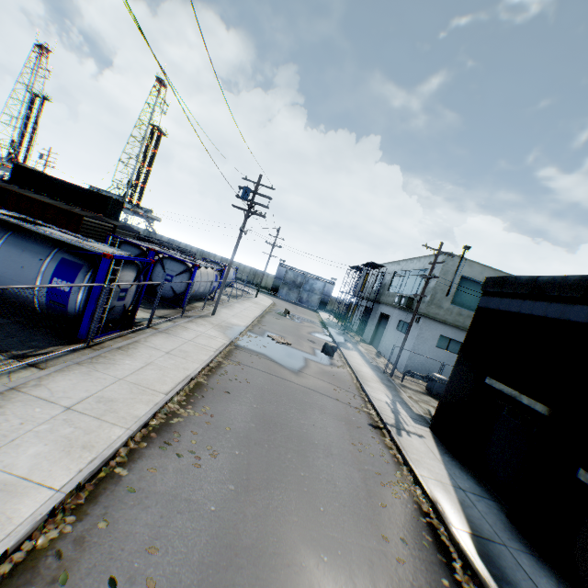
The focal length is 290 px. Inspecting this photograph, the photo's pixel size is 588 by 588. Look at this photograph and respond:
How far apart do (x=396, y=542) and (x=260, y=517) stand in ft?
9.89

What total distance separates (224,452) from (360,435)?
18.0ft

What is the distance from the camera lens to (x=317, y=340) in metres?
25.8

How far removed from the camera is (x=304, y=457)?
7988 mm

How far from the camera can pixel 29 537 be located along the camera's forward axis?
3.98m

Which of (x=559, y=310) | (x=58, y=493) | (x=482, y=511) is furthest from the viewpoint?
(x=482, y=511)

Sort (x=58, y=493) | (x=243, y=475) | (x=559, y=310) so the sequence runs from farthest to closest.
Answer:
(x=559, y=310), (x=243, y=475), (x=58, y=493)

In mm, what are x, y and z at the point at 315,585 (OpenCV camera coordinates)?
(345, 4663, 4699)

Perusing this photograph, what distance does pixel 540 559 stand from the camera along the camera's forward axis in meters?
6.98

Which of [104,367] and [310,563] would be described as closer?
[310,563]

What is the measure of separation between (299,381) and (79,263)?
9798 millimetres

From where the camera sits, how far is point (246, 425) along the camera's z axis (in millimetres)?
8539

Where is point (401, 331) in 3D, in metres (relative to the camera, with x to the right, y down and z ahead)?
(9.57, 3.30, 26.06)

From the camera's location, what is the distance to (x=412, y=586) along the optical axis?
5.30 meters

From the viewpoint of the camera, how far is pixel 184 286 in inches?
741

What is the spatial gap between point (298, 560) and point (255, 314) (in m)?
21.9

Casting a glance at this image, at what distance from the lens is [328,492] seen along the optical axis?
6.95 metres

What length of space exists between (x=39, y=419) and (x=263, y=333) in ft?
50.4

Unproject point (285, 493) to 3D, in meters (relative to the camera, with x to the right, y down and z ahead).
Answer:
(-0.19, 4.37, 6.43)

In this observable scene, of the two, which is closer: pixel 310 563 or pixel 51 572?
pixel 51 572

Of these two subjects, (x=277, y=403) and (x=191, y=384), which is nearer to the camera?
(x=191, y=384)

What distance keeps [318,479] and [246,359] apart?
7.63m

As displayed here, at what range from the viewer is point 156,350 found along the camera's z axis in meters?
11.0
